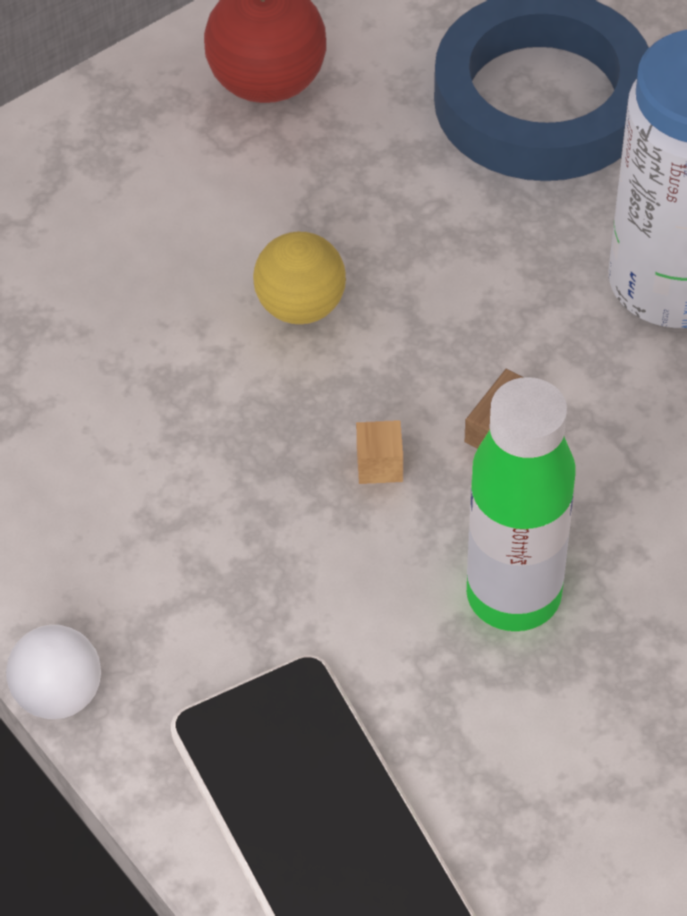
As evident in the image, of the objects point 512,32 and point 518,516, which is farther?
point 512,32

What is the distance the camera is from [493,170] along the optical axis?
119.6 centimetres

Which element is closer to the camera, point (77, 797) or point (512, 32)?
point (77, 797)

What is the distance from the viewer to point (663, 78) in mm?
1036

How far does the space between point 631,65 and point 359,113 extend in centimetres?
14.0

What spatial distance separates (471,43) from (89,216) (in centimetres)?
21.4

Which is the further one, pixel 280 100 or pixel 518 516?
pixel 280 100

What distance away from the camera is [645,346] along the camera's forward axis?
3.711ft

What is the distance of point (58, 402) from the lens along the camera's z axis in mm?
1117

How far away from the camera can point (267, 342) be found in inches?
44.73

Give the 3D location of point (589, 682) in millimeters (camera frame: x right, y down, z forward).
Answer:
(106, 96, 1026)

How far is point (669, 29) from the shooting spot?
125.3 centimetres

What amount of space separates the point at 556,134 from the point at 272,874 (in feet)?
1.35

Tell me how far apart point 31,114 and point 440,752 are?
42.1cm

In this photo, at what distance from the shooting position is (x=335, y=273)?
3.661 feet

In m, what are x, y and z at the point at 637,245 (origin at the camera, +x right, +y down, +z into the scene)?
(0.135, -0.098, 1.098)

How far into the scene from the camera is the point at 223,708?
3.321 feet
